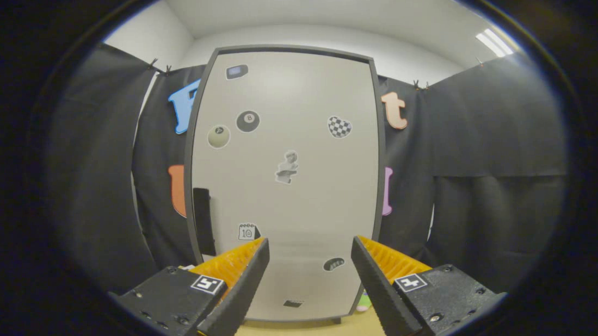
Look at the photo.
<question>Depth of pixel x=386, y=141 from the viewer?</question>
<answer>1108 mm</answer>
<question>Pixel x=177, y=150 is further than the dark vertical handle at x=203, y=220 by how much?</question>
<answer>627 mm</answer>
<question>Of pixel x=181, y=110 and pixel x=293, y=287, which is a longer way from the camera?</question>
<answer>pixel x=181, y=110</answer>
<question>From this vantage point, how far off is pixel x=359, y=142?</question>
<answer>317 mm</answer>
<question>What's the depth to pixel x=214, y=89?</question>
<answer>301 mm</answer>
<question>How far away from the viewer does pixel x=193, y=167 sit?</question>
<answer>292 mm</answer>
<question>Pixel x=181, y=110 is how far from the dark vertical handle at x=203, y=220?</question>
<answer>973 mm</answer>
